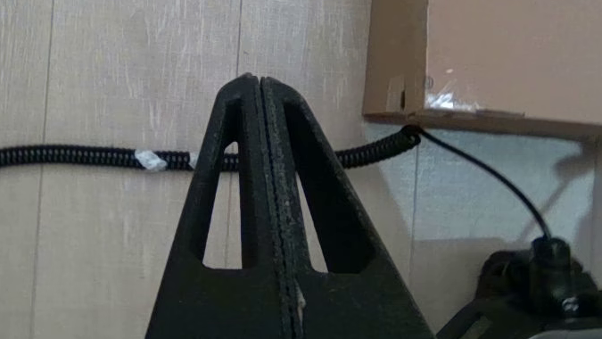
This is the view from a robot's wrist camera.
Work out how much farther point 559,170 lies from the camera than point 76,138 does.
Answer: 109 mm.
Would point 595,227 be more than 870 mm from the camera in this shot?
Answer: No.
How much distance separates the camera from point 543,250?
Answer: 479 mm.
